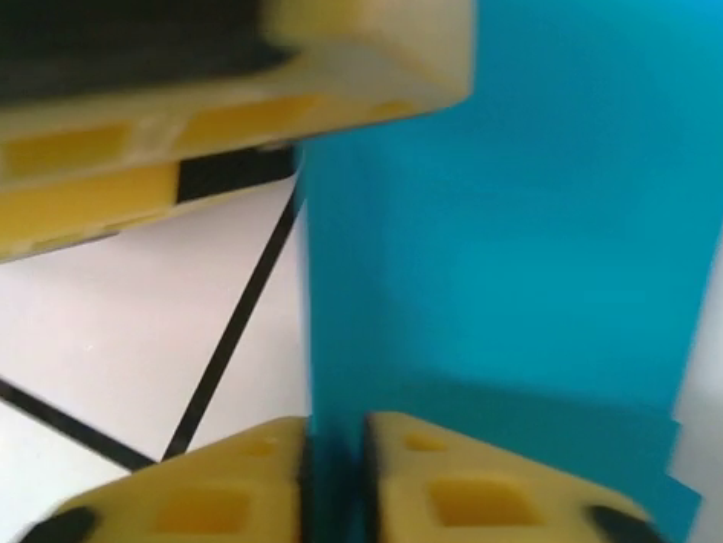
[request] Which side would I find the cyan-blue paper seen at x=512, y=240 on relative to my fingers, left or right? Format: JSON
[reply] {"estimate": "right"}
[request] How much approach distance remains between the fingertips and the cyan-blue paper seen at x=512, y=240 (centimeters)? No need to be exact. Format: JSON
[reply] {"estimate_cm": 4}
